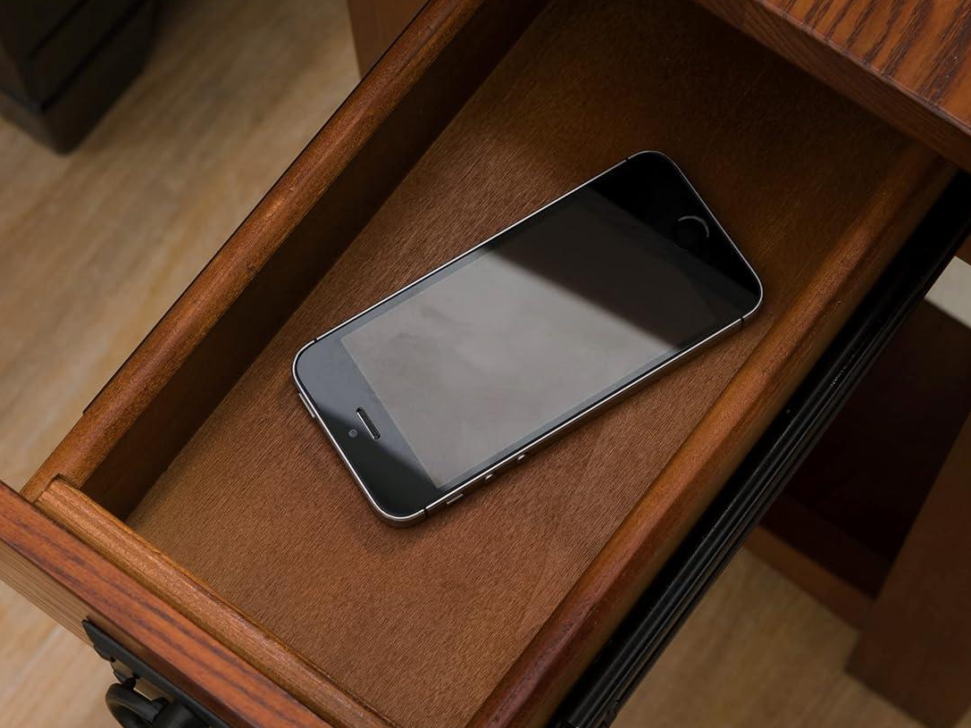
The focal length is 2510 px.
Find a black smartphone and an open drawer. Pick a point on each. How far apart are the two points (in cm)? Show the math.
Black smartphone: at (524, 336), depth ≈ 69.7 cm
Open drawer: at (548, 537), depth ≈ 67.9 cm
Difference in the image plane ≈ 5.5 cm
Depth difference = 69.7 - 67.9 = 1.8 cm
Distance = sqrt(difference in the image plane^2 + depth difference^2) = sqrt(5.5^2 + 1.8^2) = 5.8 cm
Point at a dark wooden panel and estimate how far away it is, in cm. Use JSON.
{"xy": [224, 692], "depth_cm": 59.9}
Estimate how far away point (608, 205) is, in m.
0.707
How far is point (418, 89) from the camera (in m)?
0.684
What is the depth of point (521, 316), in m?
0.699
